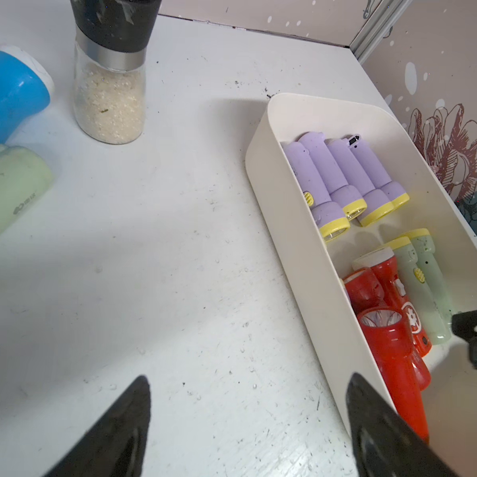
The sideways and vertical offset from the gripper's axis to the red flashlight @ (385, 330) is 123 millimeters to the right and 92 millimeters down.
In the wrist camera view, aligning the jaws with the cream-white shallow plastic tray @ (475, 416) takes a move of 226 millimeters to the right and 183 millimeters down.
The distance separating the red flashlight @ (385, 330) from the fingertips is 191 millimeters.
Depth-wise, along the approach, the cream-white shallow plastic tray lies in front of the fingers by 97 millimeters.
